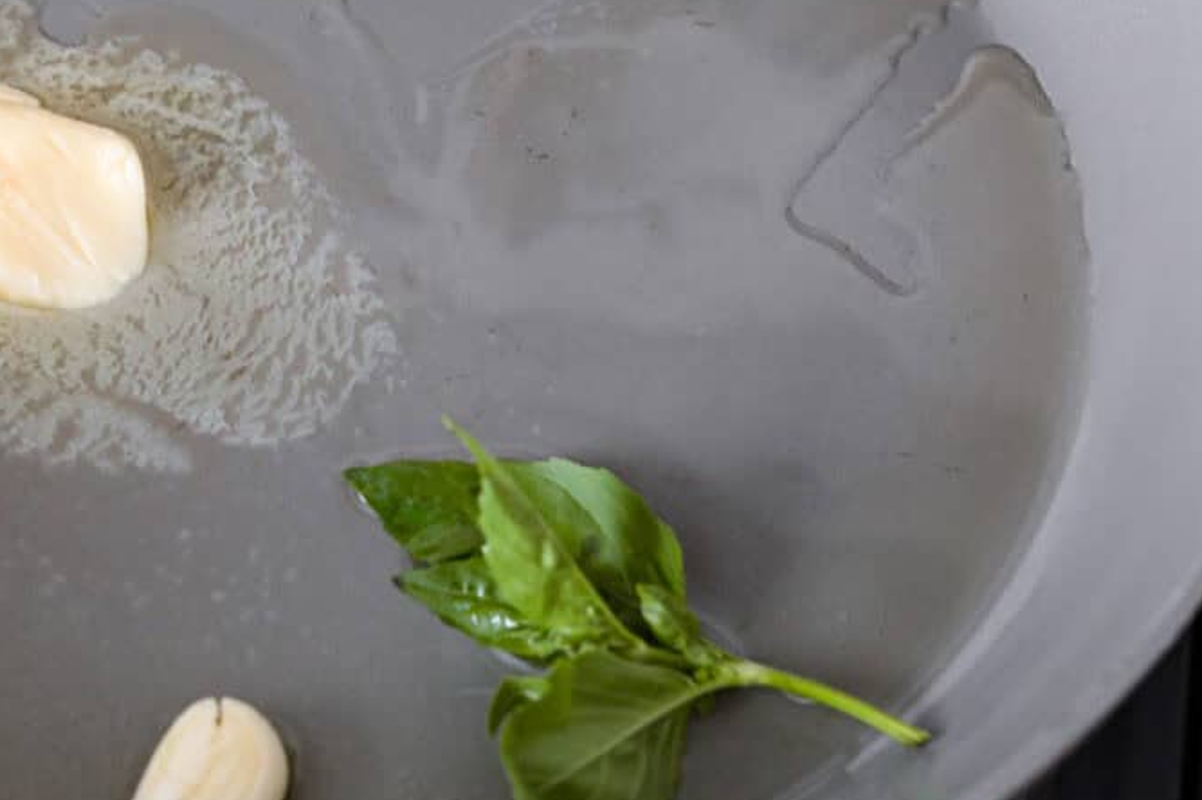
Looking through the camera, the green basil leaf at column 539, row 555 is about 15.4 inches away.
